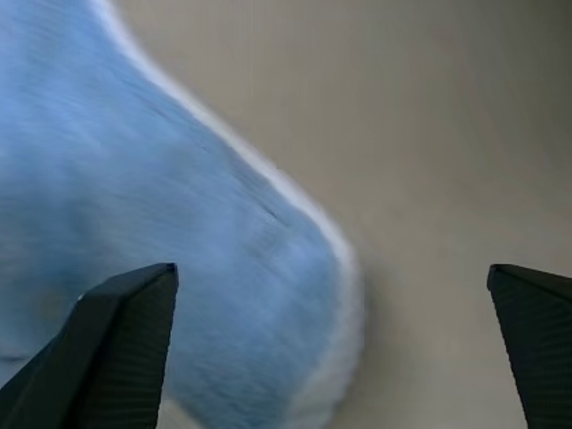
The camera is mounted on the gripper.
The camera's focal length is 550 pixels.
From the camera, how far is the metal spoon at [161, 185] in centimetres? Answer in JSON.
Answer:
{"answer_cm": null}
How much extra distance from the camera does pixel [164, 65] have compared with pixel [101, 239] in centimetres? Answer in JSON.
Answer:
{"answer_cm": 2.4}
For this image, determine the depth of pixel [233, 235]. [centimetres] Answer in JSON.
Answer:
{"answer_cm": 15.1}
